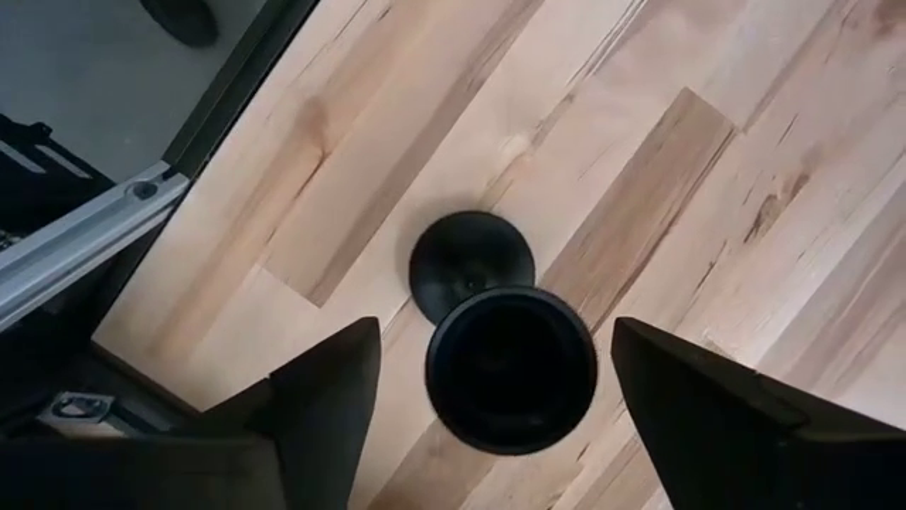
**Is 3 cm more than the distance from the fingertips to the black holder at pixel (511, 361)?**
Yes.

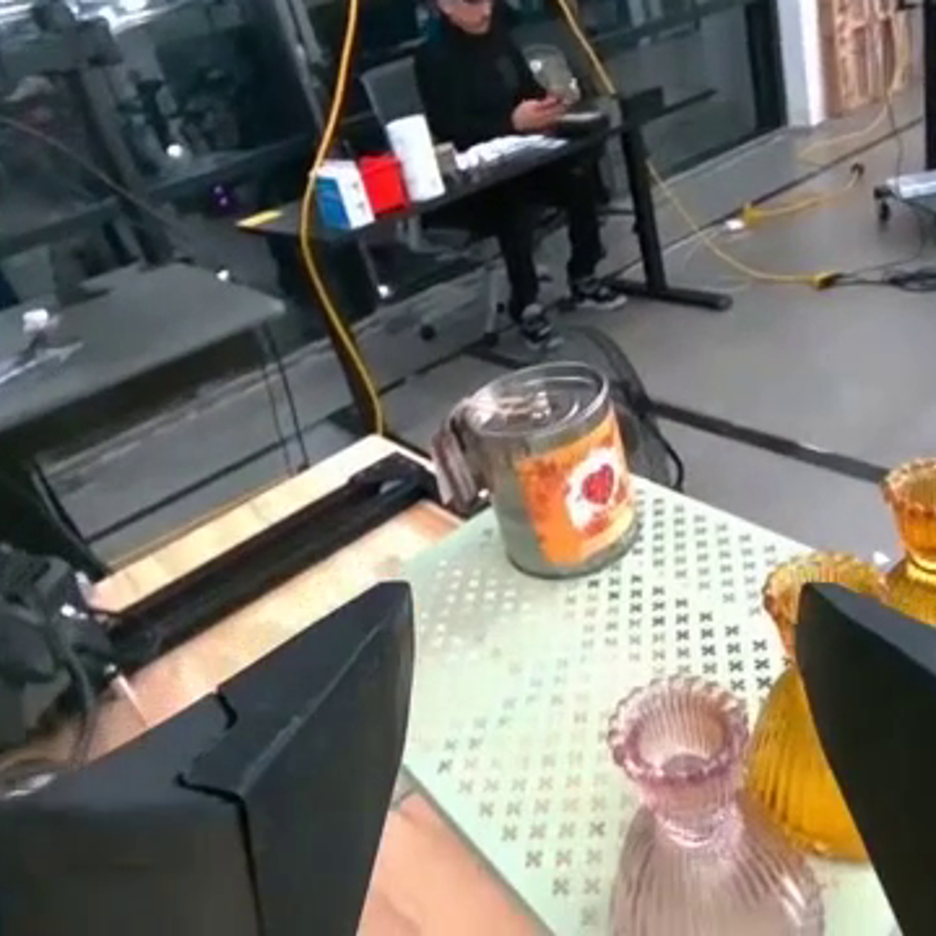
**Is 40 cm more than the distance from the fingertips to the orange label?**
Yes.

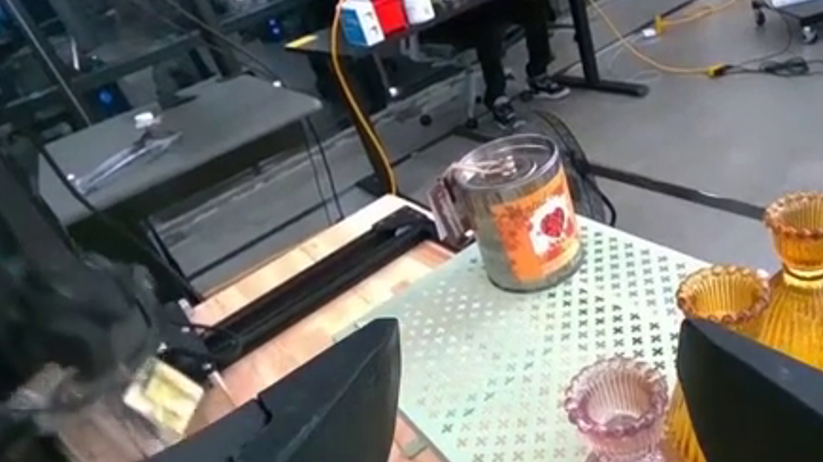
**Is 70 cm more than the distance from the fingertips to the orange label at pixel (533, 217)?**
Yes.

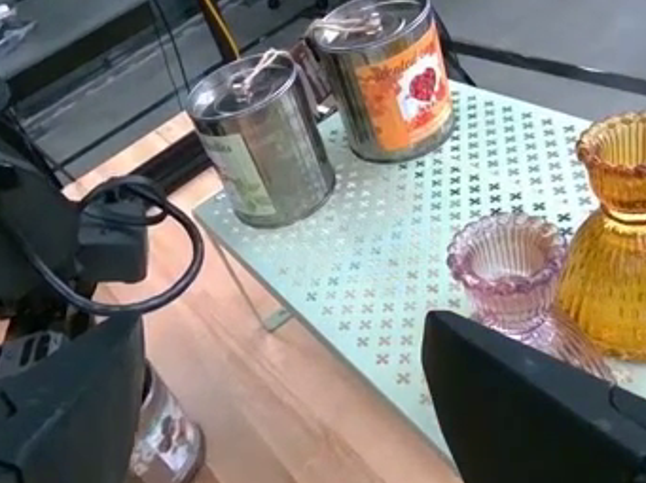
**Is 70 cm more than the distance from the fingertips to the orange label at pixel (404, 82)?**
Yes.

